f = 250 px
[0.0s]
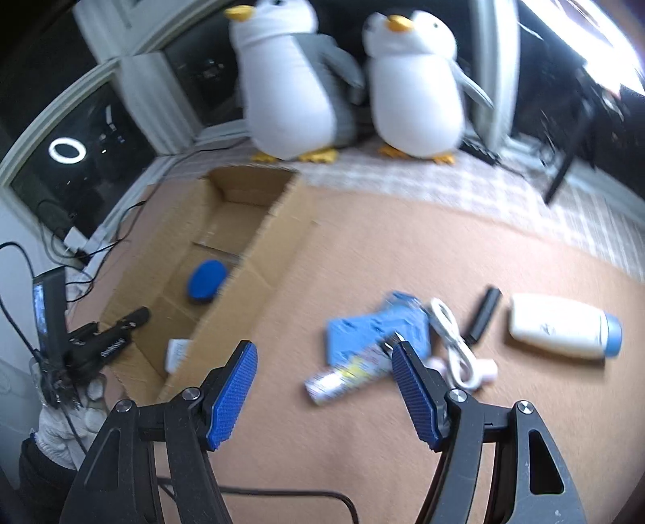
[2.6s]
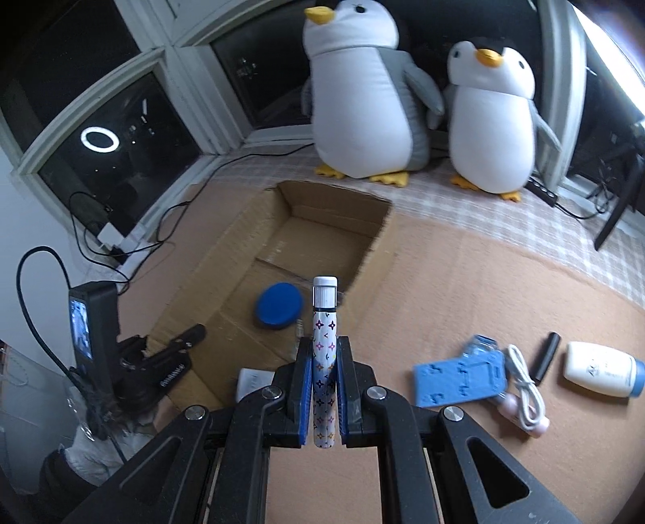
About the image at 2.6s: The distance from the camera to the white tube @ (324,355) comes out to 103 mm.
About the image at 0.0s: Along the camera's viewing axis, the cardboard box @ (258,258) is 198 mm out.
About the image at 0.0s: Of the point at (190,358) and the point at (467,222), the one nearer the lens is the point at (190,358).
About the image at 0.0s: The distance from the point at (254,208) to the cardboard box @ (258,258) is 136 mm.
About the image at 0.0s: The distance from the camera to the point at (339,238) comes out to 255 mm.
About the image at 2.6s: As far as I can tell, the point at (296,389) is 80 mm from the camera.
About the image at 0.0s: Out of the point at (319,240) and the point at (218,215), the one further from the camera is the point at (218,215).
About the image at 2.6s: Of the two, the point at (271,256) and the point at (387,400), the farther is the point at (271,256).
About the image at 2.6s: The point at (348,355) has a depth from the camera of 103 mm.
